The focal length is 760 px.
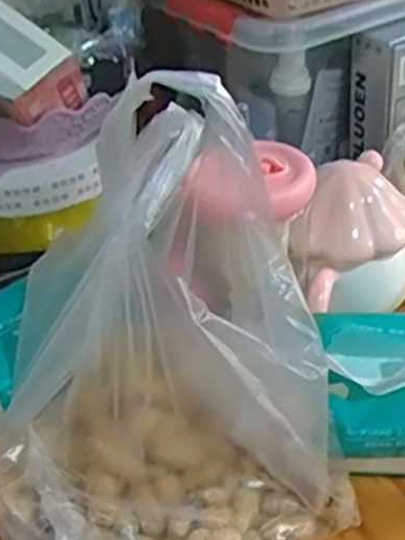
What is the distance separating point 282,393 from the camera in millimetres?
407

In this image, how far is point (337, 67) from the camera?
66.6cm

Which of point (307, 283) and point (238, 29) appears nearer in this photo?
point (307, 283)

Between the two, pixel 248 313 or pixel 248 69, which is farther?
pixel 248 69

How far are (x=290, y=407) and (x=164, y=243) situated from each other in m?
0.119

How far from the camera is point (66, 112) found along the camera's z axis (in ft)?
1.953

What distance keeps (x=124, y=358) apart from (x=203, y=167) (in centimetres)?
10.4

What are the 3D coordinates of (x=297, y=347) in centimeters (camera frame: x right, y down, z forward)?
(4.6, 3.8, 36.5)

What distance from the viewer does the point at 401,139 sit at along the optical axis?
0.614 meters

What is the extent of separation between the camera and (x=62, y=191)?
61.4 cm

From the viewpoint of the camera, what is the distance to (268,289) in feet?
1.216

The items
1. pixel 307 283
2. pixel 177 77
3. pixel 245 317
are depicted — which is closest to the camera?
pixel 177 77

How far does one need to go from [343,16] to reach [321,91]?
0.068 meters

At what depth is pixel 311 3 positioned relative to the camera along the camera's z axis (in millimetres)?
602

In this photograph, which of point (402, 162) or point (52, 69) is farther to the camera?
point (402, 162)

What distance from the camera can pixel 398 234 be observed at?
0.534 metres

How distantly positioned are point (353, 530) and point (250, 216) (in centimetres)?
18.9

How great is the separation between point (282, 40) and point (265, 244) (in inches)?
12.33

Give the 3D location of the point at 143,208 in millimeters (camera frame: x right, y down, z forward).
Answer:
(-26, -27, 338)

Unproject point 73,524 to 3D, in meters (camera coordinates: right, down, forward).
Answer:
(-0.068, 0.134, 0.392)

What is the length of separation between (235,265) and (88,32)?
402 mm

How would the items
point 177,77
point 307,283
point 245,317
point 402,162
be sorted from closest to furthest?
point 177,77, point 245,317, point 307,283, point 402,162

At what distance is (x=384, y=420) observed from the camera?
1.395 feet
